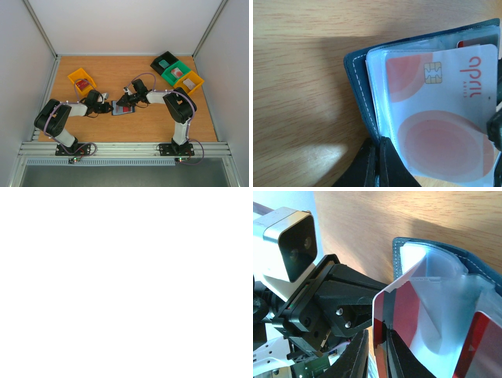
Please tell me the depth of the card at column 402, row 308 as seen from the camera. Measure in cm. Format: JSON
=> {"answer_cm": 9.8}
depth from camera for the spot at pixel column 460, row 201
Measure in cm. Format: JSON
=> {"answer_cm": 8.5}
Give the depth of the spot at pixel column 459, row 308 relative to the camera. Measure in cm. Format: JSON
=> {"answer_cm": 9.1}
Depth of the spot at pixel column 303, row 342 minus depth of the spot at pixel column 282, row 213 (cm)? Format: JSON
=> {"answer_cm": 2.7}
